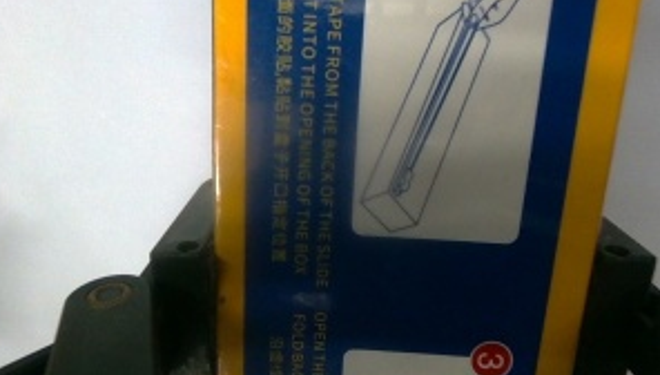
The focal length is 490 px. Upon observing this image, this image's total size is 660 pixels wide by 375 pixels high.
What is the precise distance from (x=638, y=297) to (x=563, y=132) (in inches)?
1.15

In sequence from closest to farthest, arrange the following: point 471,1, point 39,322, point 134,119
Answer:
point 471,1 → point 134,119 → point 39,322

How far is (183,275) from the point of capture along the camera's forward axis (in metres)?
0.072

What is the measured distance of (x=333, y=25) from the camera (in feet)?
0.215

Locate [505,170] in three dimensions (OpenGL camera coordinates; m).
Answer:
(0.025, 0.002, -0.068)

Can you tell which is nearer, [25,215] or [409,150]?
[409,150]

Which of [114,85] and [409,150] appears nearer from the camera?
[409,150]

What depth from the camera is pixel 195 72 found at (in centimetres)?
19.4

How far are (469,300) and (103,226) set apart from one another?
19.6cm

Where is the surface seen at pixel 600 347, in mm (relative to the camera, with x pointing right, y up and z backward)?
(42, -25, -76)

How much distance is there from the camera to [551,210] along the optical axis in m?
0.069

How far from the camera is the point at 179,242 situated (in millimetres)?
76

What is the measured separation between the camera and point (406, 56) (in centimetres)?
6.6

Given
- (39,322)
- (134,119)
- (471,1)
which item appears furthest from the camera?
(39,322)

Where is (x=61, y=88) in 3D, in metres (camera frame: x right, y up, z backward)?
(-0.123, 0.046, -0.221)

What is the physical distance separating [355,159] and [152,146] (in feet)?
0.522

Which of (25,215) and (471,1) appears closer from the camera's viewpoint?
(471,1)

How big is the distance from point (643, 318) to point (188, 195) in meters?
0.170

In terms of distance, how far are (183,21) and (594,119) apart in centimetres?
16.7

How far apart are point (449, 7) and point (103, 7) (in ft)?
0.618

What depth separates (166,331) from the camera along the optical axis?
0.073 metres

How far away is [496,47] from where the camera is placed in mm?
65

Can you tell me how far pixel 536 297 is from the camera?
72 millimetres
